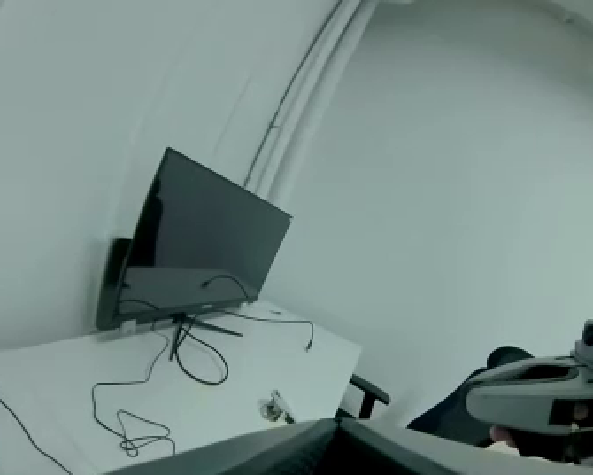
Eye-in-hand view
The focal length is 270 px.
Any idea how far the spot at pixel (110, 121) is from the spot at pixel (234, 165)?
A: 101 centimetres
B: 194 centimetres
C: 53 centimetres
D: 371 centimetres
C
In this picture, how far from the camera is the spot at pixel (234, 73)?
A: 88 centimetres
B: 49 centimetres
A
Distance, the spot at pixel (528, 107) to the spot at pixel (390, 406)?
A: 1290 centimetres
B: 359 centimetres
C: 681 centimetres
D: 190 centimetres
D
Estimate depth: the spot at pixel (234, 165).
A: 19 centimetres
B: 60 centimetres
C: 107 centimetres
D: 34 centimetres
C
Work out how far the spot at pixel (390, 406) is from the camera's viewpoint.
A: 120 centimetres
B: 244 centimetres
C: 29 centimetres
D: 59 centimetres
A
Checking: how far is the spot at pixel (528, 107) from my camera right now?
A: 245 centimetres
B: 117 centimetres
B
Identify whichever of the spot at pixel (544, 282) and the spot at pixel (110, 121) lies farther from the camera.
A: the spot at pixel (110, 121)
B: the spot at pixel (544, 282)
B
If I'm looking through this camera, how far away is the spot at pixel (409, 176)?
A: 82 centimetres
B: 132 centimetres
B
